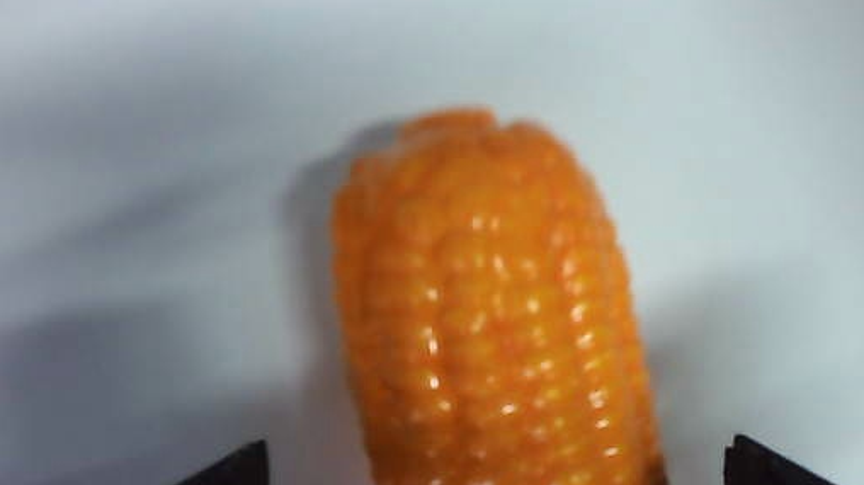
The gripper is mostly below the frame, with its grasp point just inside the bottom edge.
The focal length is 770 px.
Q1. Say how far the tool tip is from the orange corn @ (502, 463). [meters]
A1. 0.016m

